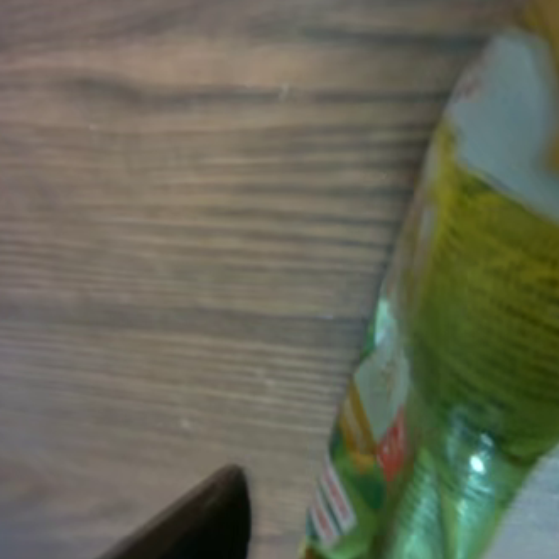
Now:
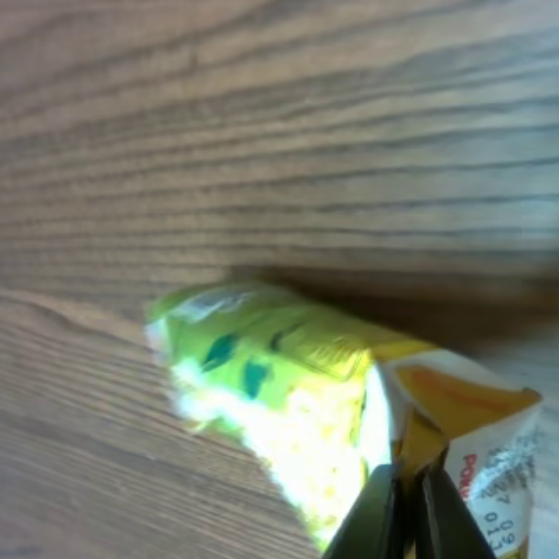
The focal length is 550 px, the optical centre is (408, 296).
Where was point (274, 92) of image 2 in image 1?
out of view
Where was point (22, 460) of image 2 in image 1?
[83, 376]
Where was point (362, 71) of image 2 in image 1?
out of view
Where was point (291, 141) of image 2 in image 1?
out of view
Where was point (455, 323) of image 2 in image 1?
out of view
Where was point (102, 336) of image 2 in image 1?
[213, 97]
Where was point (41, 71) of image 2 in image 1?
out of view
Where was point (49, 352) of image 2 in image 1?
[107, 163]
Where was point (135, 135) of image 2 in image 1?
out of view
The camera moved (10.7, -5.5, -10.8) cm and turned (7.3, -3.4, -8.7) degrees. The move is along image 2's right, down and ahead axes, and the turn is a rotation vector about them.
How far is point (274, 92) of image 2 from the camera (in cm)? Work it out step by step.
In image 1: out of view, so can't triangulate
Estimated depth ≈ 18.1 cm
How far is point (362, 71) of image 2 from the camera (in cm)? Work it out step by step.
In image 1: out of view, so can't triangulate
Estimated depth ≈ 16.8 cm
